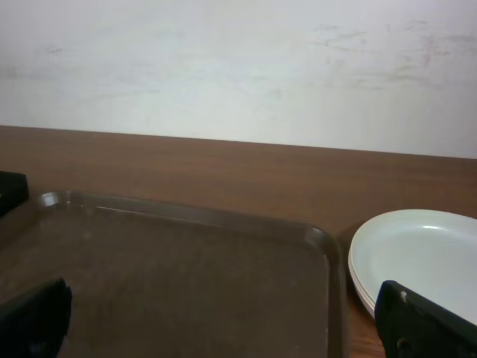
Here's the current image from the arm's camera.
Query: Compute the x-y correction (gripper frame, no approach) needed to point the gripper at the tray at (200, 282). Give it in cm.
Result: Left by 2.2 centimeters, then down by 15.7 centimeters
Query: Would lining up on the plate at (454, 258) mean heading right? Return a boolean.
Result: True
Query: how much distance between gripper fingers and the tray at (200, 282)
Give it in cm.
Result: 23.8 centimeters
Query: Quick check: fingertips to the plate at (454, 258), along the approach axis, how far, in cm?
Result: 20.3 centimeters
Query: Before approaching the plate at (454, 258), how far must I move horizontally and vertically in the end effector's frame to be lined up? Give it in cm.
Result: Right by 24.7 centimeters, then down by 14.7 centimeters
